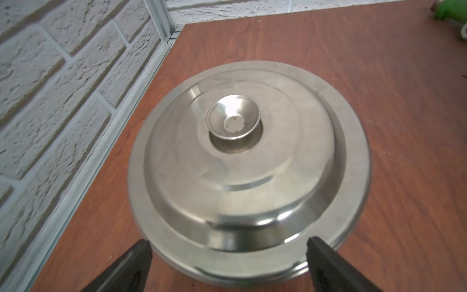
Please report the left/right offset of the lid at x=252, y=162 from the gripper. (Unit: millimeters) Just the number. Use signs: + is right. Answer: 19
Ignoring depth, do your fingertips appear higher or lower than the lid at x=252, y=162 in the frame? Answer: lower
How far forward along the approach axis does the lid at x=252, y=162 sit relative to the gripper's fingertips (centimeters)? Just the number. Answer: 6.2
